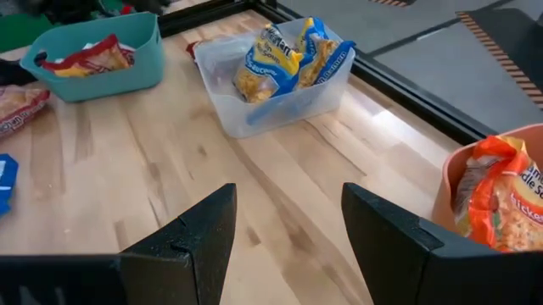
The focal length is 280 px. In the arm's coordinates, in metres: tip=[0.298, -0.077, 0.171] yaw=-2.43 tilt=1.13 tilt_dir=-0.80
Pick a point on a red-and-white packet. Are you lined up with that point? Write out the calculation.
Red-and-white packet: pixel (89, 58)
Going straight down, the gripper lands: below the picture
Offset right in the picture ≈ -0.281 m
Offset up in the picture ≈ 0.310 m
Picture right, in the arm's axes = (cos(yaw), sin(yaw)) = (cos(-2.43), sin(-2.43)) = (-0.757, -0.653)
Picture up, in the arm's axes = (-sin(yaw), cos(yaw)) = (0.653, -0.757)
Move = offset right × picture right + offset up × picture up = -0.281 × (-0.757, -0.653) + 0.310 × (0.653, -0.757) = (0.415, -0.051) m
Goal = tip + move = (0.298, -0.077) + (0.415, -0.051) = (0.713, -0.128) m
Distance to move = √(0.415² + (-0.051)²) = 0.418 m
Lined up (within 0.02 m)? 0.418 ≥ 0.02, so no
